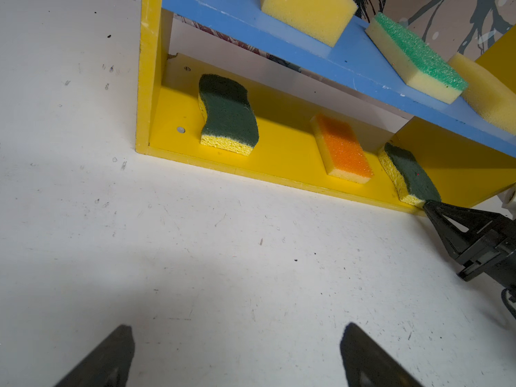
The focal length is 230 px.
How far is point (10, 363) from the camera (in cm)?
13.7
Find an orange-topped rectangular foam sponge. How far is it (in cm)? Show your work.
Pixel: (341, 151)
Opposite edges: (324, 115), (353, 181)
Size in the image = sqrt((353 - 324)^2 + (181 - 115)^2) = 72 px
Real size ≈ 11.5 cm
Distance = focal length * real size / size in the image = 230 * 11.5 / 72 = 36.7 cm
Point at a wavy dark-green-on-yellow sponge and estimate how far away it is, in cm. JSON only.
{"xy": [229, 132], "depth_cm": 26.5}
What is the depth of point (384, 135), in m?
0.484
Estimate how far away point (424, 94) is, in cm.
23.7
